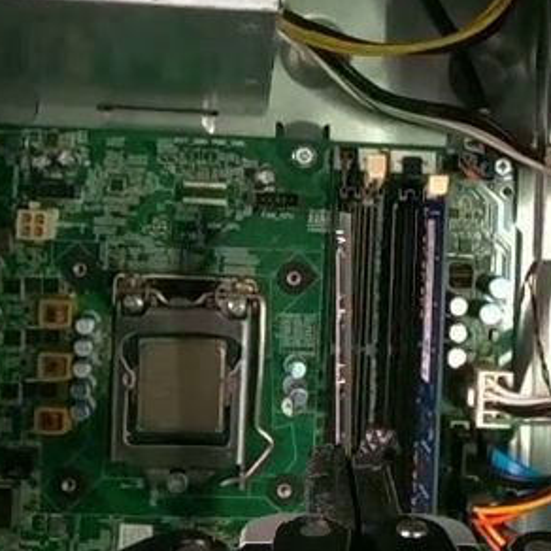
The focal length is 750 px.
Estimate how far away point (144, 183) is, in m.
0.265
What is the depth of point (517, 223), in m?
0.282
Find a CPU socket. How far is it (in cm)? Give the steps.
Location: (182, 329)
Edge pixels: (185, 472), (189, 278)
Size in pixels = sqrt((189 - 185)^2 + (472 - 278)^2) = 194 px
Real size: about 6.7 cm
Depth = focal length * real size / size in pixels = 750 * 6.7 / 194 = 25.9 cm
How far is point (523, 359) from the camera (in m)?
0.283
